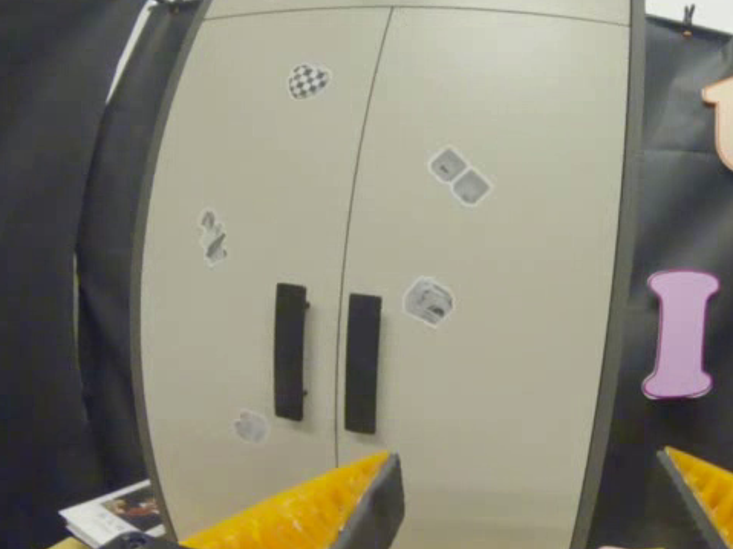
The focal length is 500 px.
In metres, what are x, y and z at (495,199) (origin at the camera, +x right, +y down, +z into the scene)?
(0.117, -0.080, 0.438)

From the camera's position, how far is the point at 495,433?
443mm

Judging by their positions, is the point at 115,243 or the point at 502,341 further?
the point at 115,243

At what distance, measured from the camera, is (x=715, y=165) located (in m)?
0.852

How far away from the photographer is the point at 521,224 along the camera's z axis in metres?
0.432

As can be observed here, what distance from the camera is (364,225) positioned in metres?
0.473

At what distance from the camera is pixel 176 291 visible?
52.4 centimetres

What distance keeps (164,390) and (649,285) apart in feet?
2.962

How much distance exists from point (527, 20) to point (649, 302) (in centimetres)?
72.3

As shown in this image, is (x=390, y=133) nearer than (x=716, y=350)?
Yes

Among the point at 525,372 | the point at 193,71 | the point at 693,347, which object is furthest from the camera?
the point at 693,347

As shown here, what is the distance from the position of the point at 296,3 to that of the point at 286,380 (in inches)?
18.81

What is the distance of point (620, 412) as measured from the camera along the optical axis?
35.39 inches

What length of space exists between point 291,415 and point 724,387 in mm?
937

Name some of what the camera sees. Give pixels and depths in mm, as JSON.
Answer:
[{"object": "shoe cabinet", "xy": [394, 276], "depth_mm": 466}]

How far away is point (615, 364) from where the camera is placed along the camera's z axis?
40.8 centimetres

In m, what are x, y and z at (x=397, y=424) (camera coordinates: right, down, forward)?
(0.024, 0.168, 0.468)

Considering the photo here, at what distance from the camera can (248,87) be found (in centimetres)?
51.0
